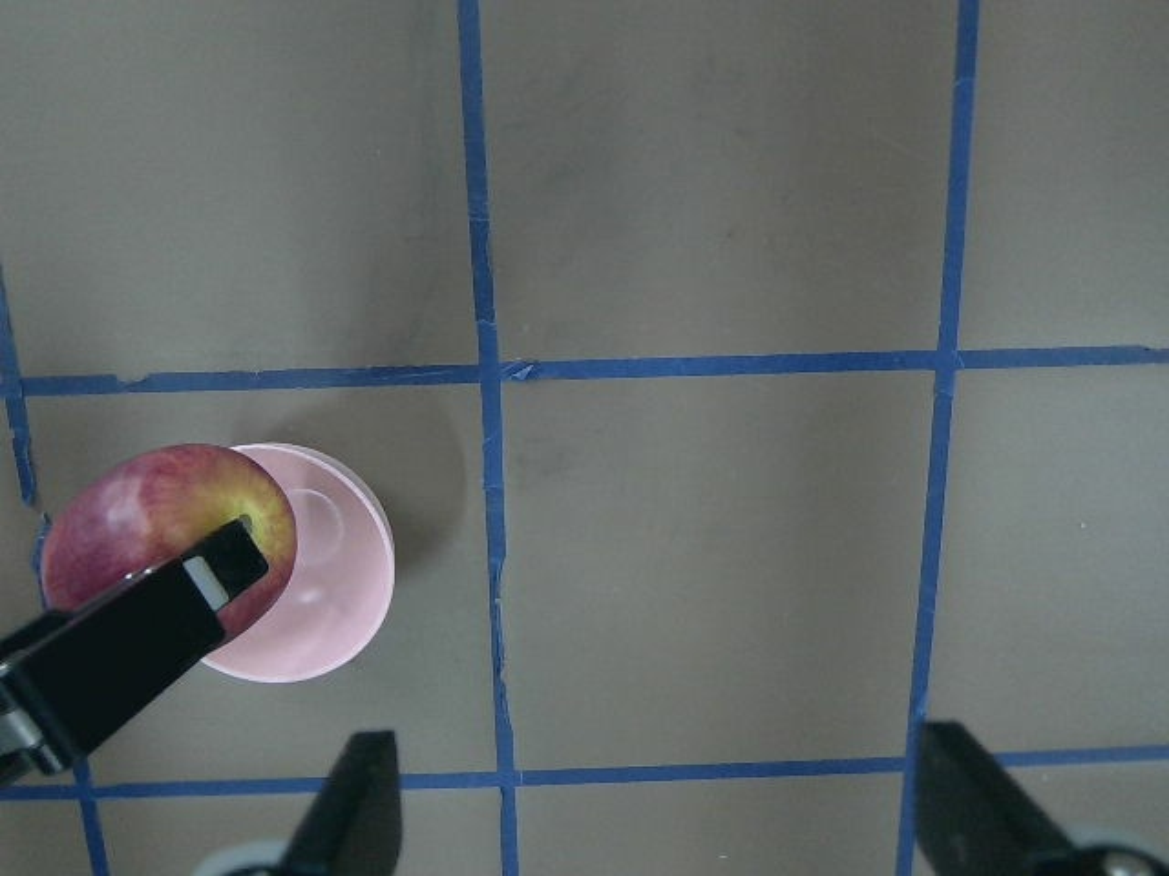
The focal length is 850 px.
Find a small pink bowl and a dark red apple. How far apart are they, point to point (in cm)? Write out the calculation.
Small pink bowl: at (331, 610), depth ≈ 45.0 cm
Dark red apple: at (168, 497), depth ≈ 29.1 cm
Difference in the image plane ≈ 7.1 cm
Depth difference = 45.0 - 29.1 = 15.9 cm
Distance = √(difference in the image plane² + depth difference²) = √(7.1² + 15.9²) = 17.4 cm
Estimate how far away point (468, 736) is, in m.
0.48
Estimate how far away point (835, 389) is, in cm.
43.7
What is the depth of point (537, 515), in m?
0.45
